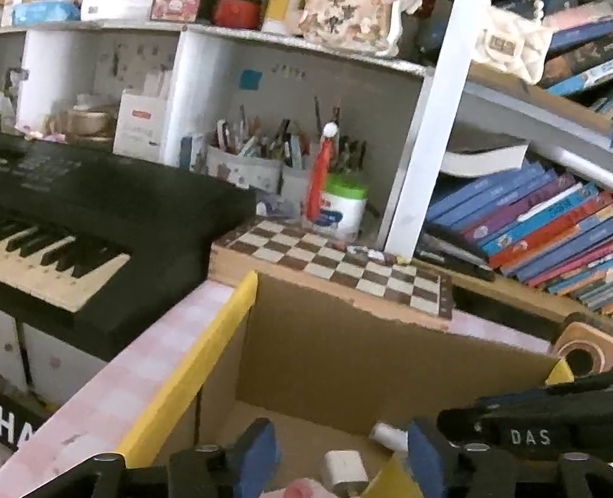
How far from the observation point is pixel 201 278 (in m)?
0.531

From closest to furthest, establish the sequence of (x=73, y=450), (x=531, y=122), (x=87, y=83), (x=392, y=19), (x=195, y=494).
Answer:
1. (x=195, y=494)
2. (x=73, y=450)
3. (x=392, y=19)
4. (x=531, y=122)
5. (x=87, y=83)

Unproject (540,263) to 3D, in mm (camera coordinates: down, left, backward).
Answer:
(13, -359, -640)

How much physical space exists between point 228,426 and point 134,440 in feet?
0.587

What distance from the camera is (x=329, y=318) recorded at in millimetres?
311

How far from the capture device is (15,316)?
42.3 centimetres

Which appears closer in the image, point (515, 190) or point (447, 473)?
point (447, 473)

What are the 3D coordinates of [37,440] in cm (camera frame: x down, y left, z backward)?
(12.6, 19.4, -26.1)

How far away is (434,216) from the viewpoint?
66.8cm

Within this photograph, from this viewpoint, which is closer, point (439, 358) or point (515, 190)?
point (439, 358)

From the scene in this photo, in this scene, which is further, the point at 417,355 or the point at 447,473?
the point at 417,355

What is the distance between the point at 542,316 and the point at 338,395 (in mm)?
416

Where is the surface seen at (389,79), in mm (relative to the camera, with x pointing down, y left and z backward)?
(-324, -148, -812)

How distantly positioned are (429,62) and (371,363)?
0.434 m

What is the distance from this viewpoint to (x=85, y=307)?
409 millimetres

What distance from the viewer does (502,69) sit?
521 millimetres

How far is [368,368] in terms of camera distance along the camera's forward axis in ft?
1.036

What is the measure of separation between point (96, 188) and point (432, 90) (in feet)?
1.550

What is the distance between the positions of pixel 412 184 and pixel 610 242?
338mm

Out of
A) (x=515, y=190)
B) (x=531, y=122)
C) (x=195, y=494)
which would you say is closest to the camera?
(x=195, y=494)

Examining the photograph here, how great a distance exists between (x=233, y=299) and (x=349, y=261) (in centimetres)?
30.2

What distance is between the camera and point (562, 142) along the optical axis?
67.0 centimetres

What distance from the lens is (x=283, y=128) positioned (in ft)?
2.725
